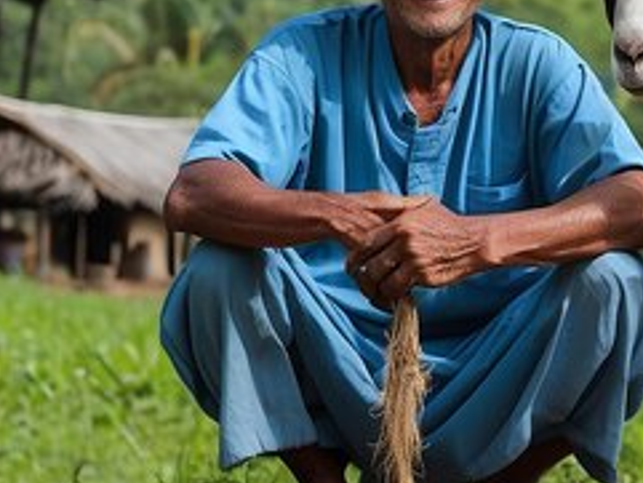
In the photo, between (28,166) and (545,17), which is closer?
(28,166)

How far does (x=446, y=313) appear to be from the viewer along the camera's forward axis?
4202mm

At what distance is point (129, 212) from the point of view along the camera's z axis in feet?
69.1

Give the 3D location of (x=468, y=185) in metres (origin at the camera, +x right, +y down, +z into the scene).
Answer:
(0.34, -0.13, 4.24)

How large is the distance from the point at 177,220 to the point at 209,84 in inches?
1057

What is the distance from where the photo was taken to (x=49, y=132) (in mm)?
20180

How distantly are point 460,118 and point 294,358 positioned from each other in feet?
2.24

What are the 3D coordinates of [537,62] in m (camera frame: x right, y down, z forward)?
(0.51, -0.42, 4.25)

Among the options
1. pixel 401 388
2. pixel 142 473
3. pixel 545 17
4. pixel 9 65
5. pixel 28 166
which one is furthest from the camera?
pixel 9 65

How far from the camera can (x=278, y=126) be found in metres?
4.15

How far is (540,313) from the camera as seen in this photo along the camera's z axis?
398cm

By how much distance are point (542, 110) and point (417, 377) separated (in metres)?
0.76

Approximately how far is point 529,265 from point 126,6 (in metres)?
42.7

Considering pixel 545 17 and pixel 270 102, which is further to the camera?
pixel 545 17

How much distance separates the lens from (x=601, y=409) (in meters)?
4.08

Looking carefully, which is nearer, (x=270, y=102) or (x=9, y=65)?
(x=270, y=102)

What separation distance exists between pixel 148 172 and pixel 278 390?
16908 mm

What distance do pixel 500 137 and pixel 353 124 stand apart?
13.6 inches

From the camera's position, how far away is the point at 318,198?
12.6ft

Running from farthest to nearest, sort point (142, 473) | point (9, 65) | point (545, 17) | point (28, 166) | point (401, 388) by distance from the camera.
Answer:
point (9, 65) > point (545, 17) > point (28, 166) > point (142, 473) > point (401, 388)

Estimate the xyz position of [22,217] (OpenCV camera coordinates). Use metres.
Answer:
(-4.23, -0.35, 26.49)

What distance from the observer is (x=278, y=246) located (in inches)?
154

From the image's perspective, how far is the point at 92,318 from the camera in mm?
13248
